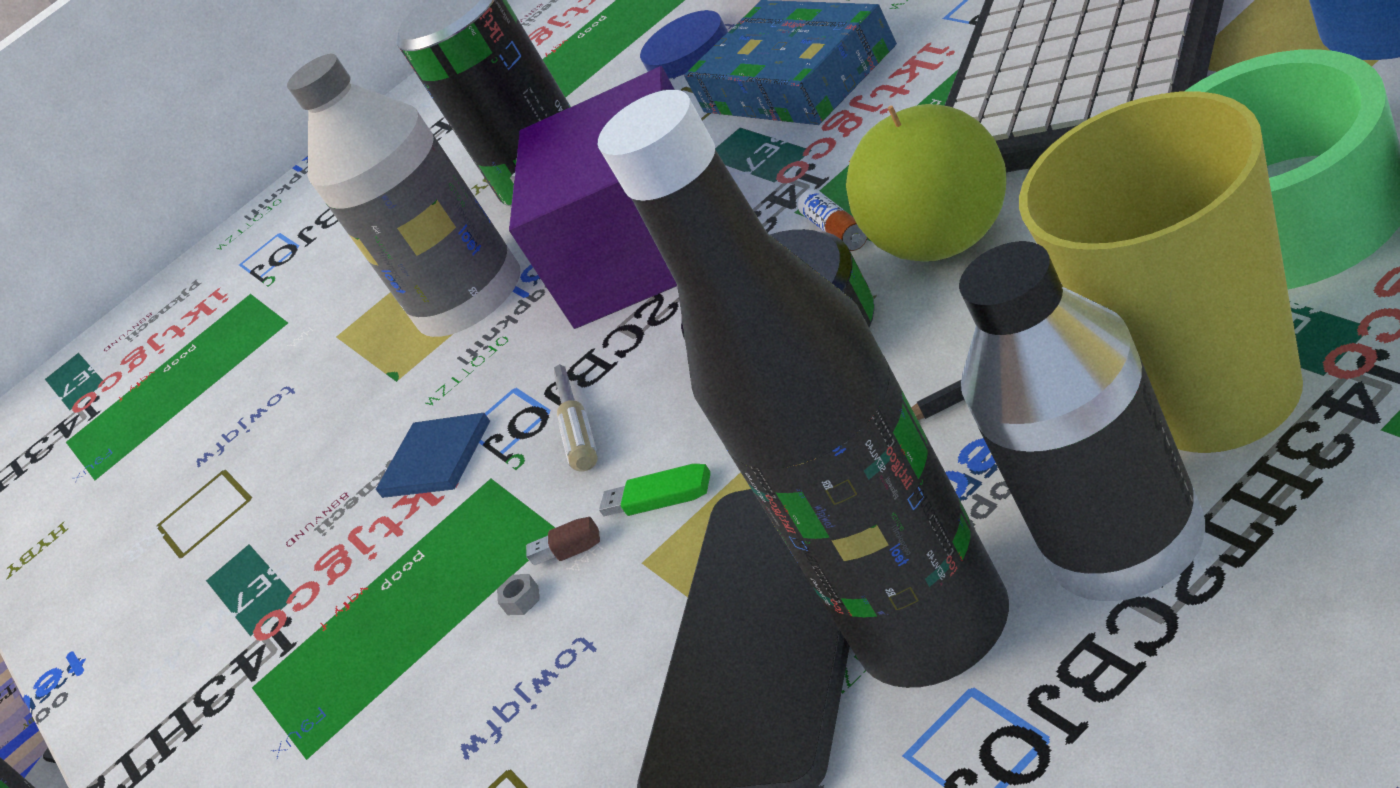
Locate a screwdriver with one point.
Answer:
[574, 426]

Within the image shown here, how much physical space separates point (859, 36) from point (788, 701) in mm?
443

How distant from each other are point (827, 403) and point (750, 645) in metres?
0.152

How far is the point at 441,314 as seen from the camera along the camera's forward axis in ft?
3.065

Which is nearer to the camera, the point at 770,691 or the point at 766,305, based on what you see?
the point at 766,305

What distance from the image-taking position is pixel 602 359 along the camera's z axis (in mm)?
855

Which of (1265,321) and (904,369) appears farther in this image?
(904,369)

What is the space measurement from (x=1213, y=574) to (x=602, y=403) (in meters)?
0.335

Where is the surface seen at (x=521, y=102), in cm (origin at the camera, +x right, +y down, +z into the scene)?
(-10.1, -16.5, 96.9)

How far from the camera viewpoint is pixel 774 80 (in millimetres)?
926

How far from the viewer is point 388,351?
962 mm

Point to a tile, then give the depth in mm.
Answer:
(433, 455), 849 mm

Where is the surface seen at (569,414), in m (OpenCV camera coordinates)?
(-0.062, 0.010, 0.806)

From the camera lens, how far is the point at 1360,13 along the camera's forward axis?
735 millimetres

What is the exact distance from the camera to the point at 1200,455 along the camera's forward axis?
625 millimetres

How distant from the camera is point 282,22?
1.190m

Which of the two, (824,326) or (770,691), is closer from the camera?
(824,326)

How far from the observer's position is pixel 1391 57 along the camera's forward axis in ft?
2.438

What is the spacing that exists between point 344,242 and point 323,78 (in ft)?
0.776
